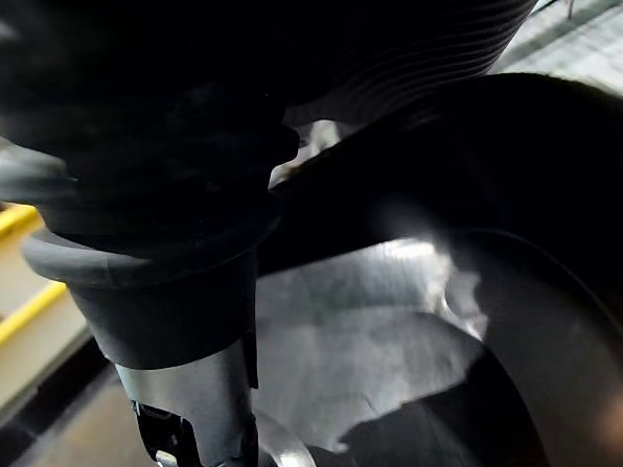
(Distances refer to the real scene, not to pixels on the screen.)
how far away is the point at [609, 358] from the point at [376, 340]
Tell me briefly. Looks like 64 mm.
Give the depth of the point at [376, 340] relative to the camera. Tell me briefly. Estimated at 108 mm.
How far from the camera would you say the point at [609, 358] is? Answer in a sentence. I'd estimate 89 mm.
From the camera, how far is the point at [204, 386]? Tell me briefly. 75 mm.
Measure the straight-line distance from the point at [425, 62] to the point at [365, 363]. Tell me briefly. roughly 151 mm
What is the depth value of the point at [550, 370]? Tell me briefly. Looks like 94 mm.
